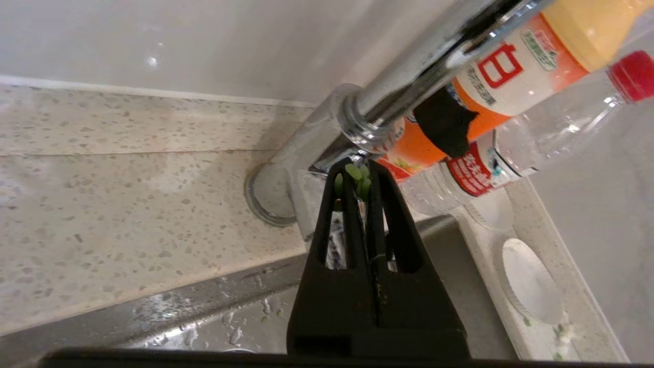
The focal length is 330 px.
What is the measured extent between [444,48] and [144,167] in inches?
7.49

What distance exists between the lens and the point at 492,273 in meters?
0.367

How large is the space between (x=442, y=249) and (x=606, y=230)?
188mm

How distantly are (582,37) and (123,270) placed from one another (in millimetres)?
276

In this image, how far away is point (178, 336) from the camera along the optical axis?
328 mm

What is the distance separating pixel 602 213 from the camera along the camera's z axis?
0.382 metres

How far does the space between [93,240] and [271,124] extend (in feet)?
0.428

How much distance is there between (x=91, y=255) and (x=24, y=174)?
55 millimetres

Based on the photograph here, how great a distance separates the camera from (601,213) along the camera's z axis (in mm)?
382

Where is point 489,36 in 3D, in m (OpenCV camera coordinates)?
(0.064, -0.059, 0.129)

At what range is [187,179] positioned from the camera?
228 mm

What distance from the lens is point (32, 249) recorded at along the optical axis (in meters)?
0.171

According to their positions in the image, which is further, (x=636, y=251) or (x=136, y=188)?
(x=636, y=251)

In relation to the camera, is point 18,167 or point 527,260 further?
point 527,260

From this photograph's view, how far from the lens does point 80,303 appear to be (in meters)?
0.174

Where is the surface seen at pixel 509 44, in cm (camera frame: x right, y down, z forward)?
(9.9, -7.6, 17.7)

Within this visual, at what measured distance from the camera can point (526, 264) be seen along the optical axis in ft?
1.323

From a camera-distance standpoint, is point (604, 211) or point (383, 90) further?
point (604, 211)

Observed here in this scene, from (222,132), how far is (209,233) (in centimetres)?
6.9

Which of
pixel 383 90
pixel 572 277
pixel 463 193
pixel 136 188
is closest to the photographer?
pixel 383 90

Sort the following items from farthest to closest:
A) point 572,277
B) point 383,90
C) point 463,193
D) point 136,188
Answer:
1. point 572,277
2. point 463,193
3. point 136,188
4. point 383,90

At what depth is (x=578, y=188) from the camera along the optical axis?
15.66 inches

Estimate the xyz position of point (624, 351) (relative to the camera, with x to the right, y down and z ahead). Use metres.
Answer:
(0.339, 0.191, 0.371)
